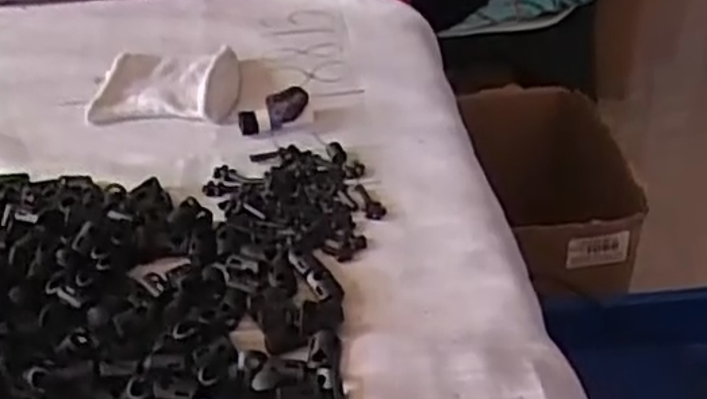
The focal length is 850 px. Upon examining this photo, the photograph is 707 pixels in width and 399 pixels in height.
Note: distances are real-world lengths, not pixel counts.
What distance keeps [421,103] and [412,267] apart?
133mm

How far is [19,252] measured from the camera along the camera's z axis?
426 mm

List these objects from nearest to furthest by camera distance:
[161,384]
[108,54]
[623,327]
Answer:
[161,384] → [108,54] → [623,327]

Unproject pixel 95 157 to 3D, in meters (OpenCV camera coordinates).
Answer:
(-0.160, -0.026, 0.515)

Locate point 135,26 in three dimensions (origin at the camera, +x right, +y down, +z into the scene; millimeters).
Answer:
(-163, -129, 628)

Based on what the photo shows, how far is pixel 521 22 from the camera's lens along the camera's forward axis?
32.34 inches

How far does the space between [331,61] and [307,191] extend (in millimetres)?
127

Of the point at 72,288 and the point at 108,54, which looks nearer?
the point at 72,288

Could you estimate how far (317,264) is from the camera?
42.7 cm

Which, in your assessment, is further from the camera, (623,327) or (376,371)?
(623,327)

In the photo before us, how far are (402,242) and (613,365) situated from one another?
1.127 feet

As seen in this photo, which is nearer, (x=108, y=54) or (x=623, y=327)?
(x=108, y=54)

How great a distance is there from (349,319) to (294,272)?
0.041 meters

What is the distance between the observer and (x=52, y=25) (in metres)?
0.645

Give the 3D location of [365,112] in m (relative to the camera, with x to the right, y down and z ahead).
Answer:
(0.007, -0.054, 0.530)

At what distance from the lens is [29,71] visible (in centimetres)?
60.3

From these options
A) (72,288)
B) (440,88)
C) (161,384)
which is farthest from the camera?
(440,88)

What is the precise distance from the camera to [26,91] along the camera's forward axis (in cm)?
58.5

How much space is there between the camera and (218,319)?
0.403m

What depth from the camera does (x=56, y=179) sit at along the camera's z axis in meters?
0.491

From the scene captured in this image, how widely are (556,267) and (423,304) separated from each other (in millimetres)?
372

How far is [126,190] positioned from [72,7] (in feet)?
0.792

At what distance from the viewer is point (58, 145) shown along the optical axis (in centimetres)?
53.3
